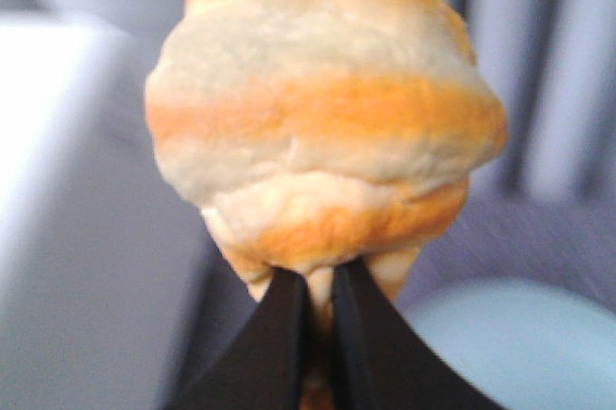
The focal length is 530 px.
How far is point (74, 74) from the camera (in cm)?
25.4
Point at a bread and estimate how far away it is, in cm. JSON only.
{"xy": [322, 106], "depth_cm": 9.1}
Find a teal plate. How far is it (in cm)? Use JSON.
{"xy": [546, 357], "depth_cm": 34.3}
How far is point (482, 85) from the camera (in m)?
0.100
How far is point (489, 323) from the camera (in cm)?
35.2
